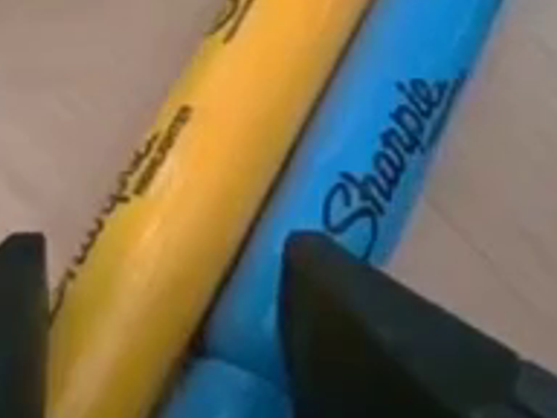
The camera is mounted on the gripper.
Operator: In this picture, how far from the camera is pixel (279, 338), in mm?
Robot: 120 millimetres
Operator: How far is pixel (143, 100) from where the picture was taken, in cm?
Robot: 14.0 centimetres
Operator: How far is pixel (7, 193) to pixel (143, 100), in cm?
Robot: 2.5 centimetres
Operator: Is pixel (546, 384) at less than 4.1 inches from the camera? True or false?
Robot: True
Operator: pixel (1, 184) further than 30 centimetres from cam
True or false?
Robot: False
